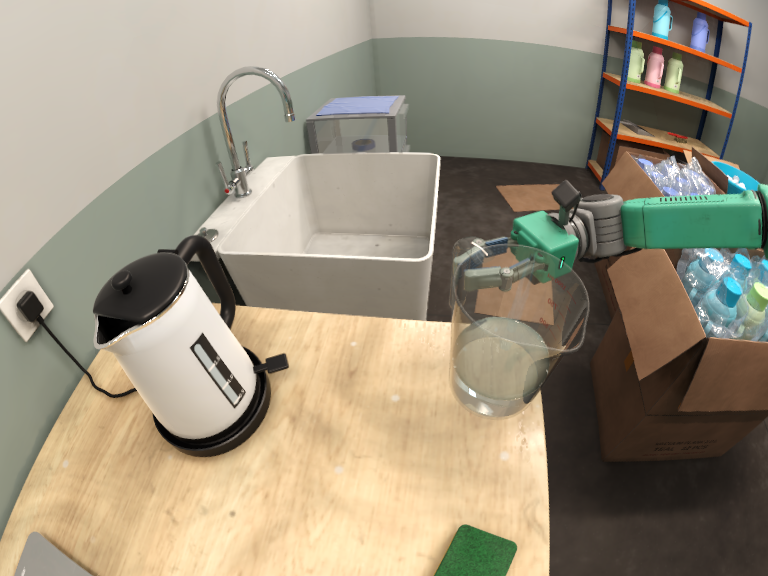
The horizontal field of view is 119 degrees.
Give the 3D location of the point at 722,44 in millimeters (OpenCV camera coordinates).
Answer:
(3040, -2187, 1792)

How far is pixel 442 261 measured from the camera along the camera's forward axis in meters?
2.077

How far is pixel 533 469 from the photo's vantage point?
0.375m

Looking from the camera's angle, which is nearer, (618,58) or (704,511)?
(704,511)

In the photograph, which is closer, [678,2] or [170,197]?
[170,197]

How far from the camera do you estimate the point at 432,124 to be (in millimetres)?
3037

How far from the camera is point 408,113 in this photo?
9.850 ft

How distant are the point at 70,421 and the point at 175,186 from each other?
0.572 meters

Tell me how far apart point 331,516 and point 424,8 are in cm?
319.5

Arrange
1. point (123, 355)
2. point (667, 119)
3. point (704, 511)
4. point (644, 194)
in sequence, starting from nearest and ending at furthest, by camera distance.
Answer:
point (123, 355)
point (704, 511)
point (644, 194)
point (667, 119)

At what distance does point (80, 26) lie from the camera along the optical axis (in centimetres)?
38.3

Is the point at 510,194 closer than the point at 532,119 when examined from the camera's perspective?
Yes

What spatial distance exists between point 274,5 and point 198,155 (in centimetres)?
73.5

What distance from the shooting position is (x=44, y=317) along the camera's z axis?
16.86 inches

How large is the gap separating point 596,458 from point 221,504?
1.335 metres

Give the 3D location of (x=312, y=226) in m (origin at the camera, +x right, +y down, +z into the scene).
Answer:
(-0.264, -0.227, 1.339)

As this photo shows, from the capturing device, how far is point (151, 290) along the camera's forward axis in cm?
31.2

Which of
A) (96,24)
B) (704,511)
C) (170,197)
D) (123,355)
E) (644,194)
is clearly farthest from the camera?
(644,194)

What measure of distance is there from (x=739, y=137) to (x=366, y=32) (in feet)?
12.330

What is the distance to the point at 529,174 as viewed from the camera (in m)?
2.901

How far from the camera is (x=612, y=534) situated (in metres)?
0.918

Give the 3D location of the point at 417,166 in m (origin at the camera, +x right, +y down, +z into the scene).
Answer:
(0.107, -0.390, 1.143)

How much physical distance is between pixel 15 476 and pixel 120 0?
89.3 centimetres
